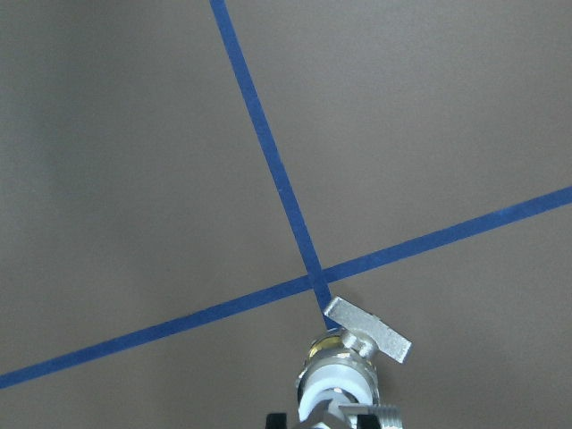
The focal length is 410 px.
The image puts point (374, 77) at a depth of 0.275 meters.
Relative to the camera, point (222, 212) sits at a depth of 0.288 meters.
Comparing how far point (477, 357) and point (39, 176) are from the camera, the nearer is point (477, 357).
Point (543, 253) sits 0.256 meters from the camera.
